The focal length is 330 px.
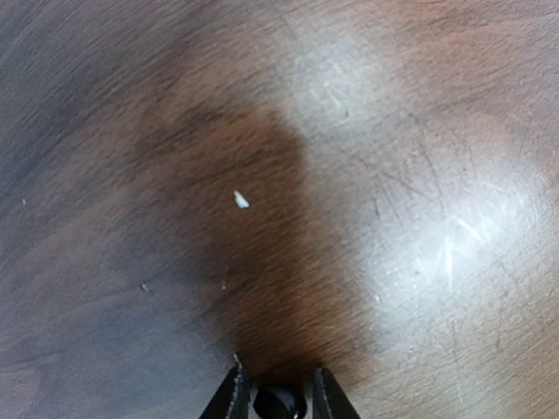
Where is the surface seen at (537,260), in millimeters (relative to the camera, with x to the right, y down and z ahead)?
(85, 16, 84)

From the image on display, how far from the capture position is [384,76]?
74 millimetres

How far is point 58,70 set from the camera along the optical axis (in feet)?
0.242

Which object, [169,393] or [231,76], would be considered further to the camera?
[169,393]

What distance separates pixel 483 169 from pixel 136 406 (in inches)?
5.48

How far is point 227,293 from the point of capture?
0.087m

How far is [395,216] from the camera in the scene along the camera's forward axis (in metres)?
0.082

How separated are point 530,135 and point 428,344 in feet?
0.235

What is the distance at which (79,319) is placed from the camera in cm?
9.0

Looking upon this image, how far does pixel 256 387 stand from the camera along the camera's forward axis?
0.094 m

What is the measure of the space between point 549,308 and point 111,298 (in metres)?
0.151

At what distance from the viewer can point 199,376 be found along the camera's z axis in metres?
0.093

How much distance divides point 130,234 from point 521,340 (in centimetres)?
13.6

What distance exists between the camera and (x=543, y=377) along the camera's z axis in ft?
0.312

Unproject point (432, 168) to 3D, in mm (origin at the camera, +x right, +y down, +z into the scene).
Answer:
(40, -11, 79)

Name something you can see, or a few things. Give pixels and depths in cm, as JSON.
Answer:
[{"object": "tabletop", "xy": [396, 214], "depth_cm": 8.1}]
